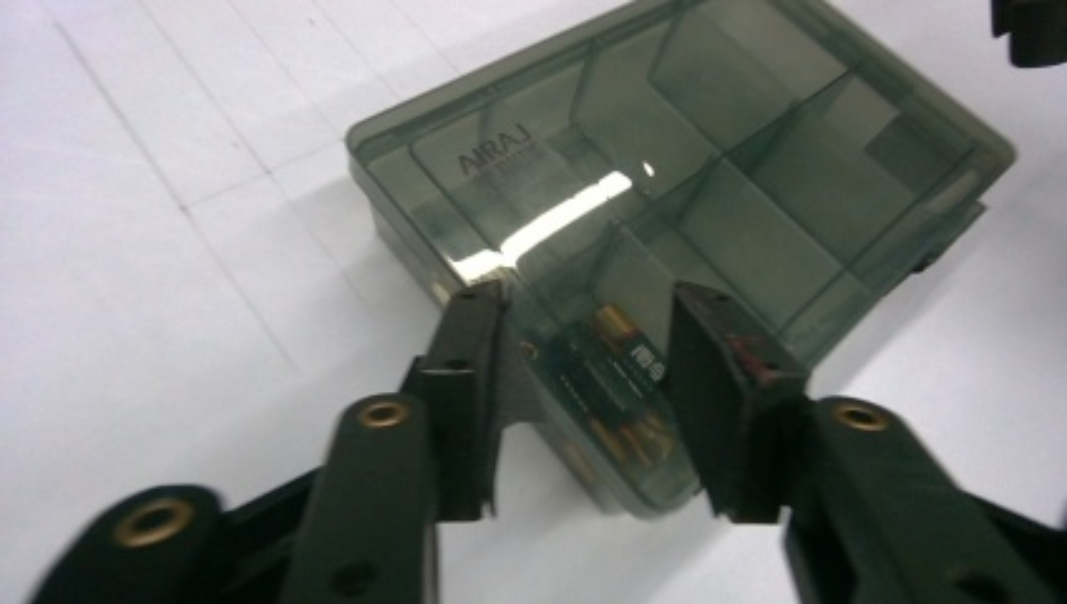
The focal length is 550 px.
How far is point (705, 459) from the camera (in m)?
0.087
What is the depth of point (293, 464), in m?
0.155
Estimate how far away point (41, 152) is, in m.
0.186
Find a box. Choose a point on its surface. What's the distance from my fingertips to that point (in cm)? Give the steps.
Where the fingertips would meet: pixel (580, 338), depth ≈ 11.4 cm
Box: pixel (766, 104), depth ≈ 20.8 cm
Ahead = object depth − fingertip depth = 20.8 − 11.4 = 9.4 cm
Right of the fingertips ≈ 7.9 cm
Down from the fingertips ≈ -8.3 cm
Distance = √(ahead² + right² + down²) = √(9.4² + 7.9² + (-8.3)²) = 14.8 cm
